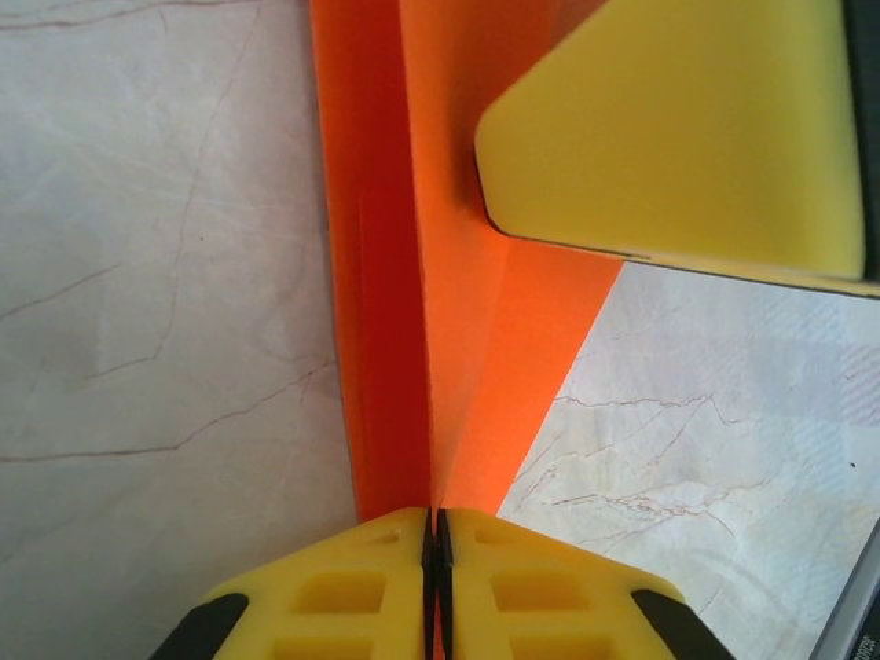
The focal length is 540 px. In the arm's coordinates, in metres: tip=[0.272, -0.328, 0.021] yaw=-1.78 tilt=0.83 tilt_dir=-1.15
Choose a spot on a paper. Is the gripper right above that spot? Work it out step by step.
Paper: pixel (454, 303)
Where the gripper would land: (417, 527)
Error right in the image: about 0.005 m
Error up in the image: about 0.040 m
Image right, in the arm's axes = (cos(yaw), sin(yaw)) = (cos(-1.78), sin(-1.78)) = (-0.208, -0.978)
Image up, in the arm's axes = (-sin(yaw), cos(yaw)) = (0.978, -0.208)
Move = error right * image right + error up * image up = 0.005 * (-0.208, -0.978) + 0.040 * (0.978, -0.208) = (0.038, -0.013) m
New position = tip + move = (0.272, -0.328) + (0.038, -0.013) = (0.310, -0.341) m
Length of the move = sqrt(0.038^2 + (-0.013)^2) = 0.040 m
Lined up (within 0.02 m)? 0.040 >= 0.02, so no
